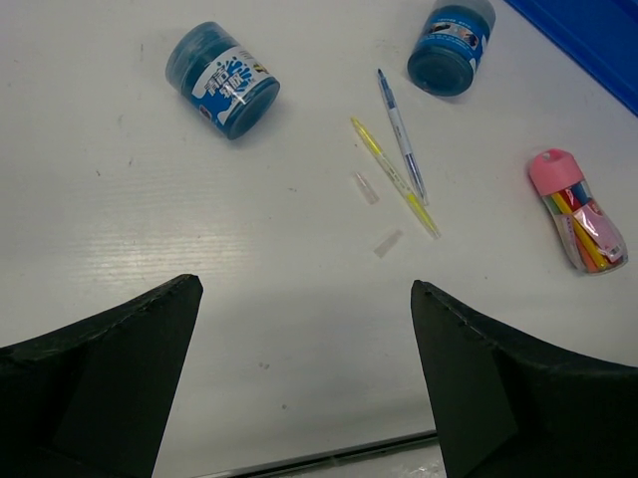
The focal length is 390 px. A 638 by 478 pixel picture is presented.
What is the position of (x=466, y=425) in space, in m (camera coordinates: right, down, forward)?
(0.036, 0.044, 0.094)

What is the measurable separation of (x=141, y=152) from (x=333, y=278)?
20.3cm

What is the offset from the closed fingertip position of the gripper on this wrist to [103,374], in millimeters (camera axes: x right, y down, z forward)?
(-41, 12, -64)

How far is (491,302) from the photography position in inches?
15.51

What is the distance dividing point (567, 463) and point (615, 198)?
1.600 feet

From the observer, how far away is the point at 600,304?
0.420 meters

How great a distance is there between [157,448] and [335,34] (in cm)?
38.9

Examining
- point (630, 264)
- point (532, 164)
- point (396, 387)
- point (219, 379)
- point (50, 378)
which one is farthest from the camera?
point (630, 264)

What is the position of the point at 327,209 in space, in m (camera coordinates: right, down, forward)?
(0.008, -0.031, 0.369)

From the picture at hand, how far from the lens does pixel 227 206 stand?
0.350m

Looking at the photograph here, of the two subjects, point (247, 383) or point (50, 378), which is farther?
point (247, 383)

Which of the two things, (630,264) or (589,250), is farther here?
(630,264)

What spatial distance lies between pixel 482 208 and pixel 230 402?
1.008 ft

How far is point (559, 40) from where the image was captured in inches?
17.18

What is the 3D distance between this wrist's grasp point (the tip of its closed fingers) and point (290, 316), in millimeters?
210

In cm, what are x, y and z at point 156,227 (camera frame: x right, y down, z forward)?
(-14.0, -1.3, 33.6)

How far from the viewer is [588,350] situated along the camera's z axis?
1.350ft

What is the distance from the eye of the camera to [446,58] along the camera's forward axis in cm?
35.0

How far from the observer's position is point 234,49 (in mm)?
305

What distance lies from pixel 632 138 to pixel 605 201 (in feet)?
0.291

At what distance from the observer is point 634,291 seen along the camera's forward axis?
431mm

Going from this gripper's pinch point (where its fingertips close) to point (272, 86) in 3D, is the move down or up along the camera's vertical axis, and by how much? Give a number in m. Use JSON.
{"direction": "up", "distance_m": 0.144}

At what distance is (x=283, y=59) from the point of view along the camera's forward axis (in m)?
0.375

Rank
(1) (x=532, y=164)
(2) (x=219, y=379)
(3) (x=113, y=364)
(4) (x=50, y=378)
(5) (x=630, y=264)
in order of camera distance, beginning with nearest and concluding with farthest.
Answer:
1. (4) (x=50, y=378)
2. (3) (x=113, y=364)
3. (2) (x=219, y=379)
4. (1) (x=532, y=164)
5. (5) (x=630, y=264)

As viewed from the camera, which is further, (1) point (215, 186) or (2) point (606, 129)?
(2) point (606, 129)

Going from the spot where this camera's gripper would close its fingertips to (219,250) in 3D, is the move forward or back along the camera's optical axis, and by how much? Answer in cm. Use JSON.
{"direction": "forward", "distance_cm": 19.6}
